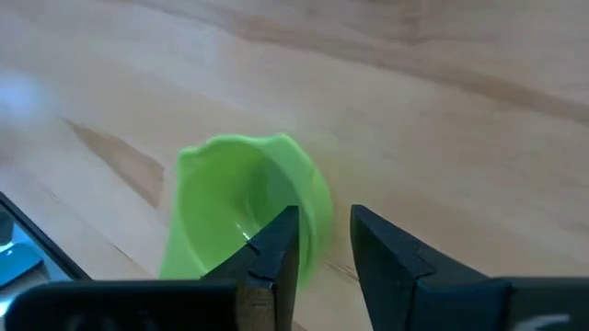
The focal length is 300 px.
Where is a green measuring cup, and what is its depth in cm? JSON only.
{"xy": [248, 176], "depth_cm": 14.6}
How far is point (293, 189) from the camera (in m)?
0.137
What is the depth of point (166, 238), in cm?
19.6
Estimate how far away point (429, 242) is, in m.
0.116
